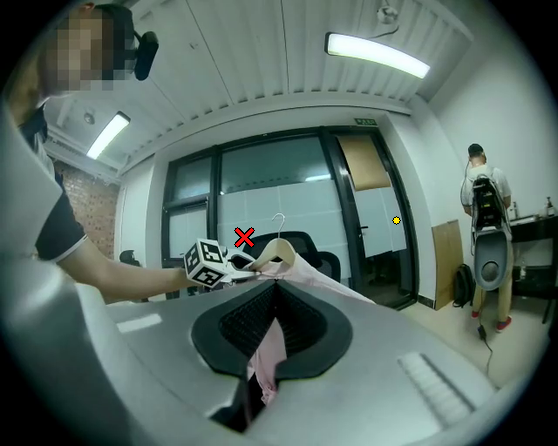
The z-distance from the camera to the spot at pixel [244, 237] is 5.0 feet.
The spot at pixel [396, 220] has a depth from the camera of 4.3 feet.
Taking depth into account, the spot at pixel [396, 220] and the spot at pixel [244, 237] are 6.2 feet apart.
